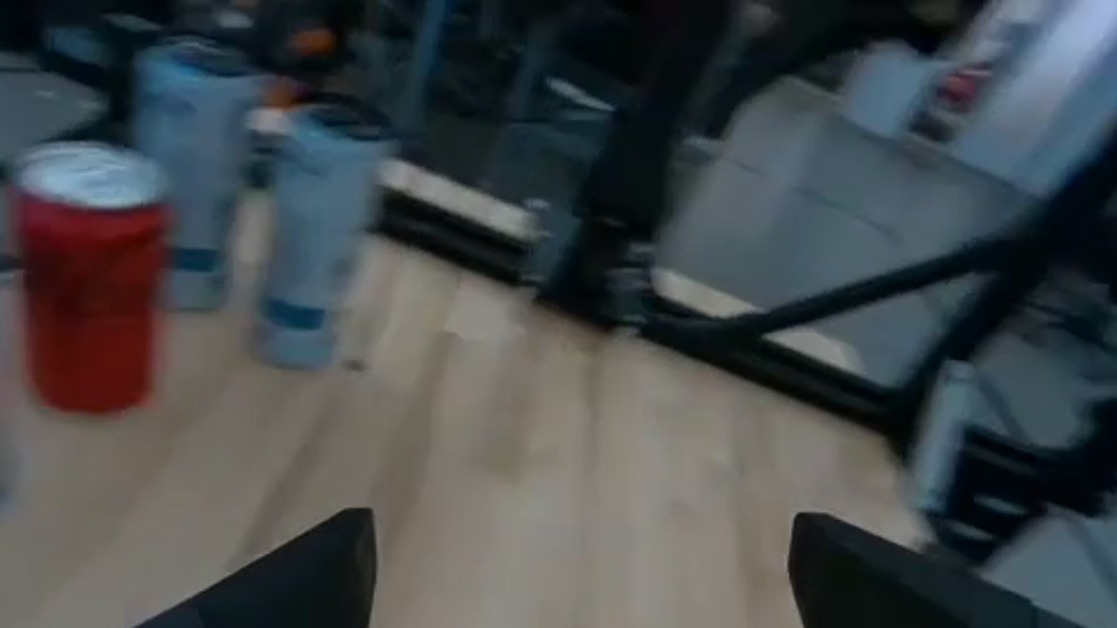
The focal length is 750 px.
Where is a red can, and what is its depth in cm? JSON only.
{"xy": [86, 185], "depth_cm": 31.8}
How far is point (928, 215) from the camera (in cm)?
482.5
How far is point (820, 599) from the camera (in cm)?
9.9
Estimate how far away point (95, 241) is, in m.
0.32
